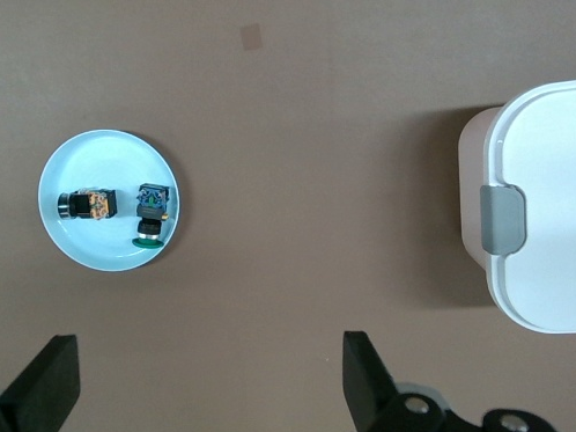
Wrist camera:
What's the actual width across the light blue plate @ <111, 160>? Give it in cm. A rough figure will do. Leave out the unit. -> 18
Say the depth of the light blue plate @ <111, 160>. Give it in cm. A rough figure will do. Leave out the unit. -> 58
